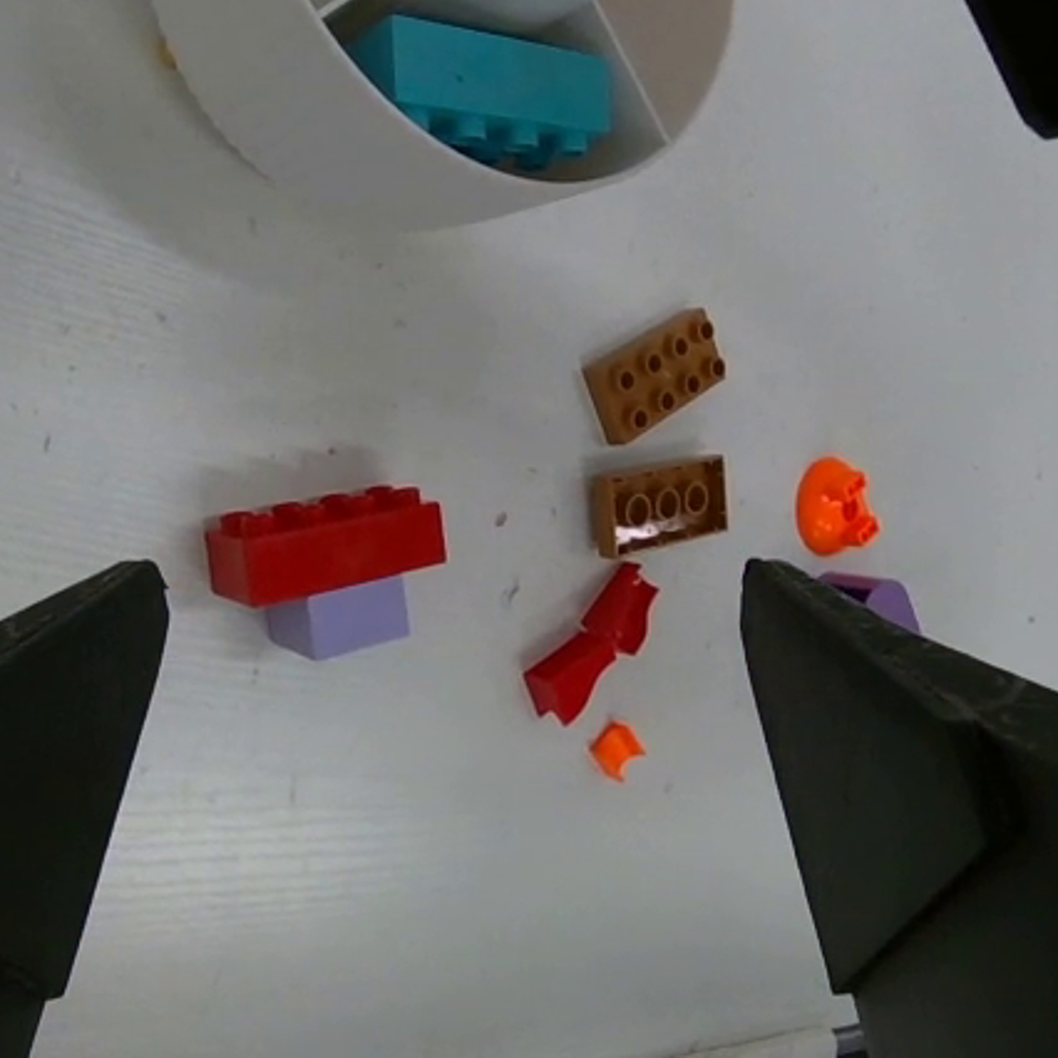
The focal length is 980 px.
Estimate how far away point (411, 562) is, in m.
0.291
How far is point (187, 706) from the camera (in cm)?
28.6
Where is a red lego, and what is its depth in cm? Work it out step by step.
Position in the image: (291, 550)
Edges: (208, 567), (440, 524)
Size in the image = sqrt((440 - 208)^2 + (567 - 524)^2) = 236 px
Physical size ≈ 6.9 cm
Depth = focal length * physical size / size in the image = 980 * 6.9 / 236 = 28.7 cm
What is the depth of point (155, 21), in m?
0.273
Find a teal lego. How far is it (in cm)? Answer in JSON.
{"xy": [490, 95], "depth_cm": 23.0}
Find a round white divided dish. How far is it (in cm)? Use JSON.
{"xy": [254, 40], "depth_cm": 21.8}
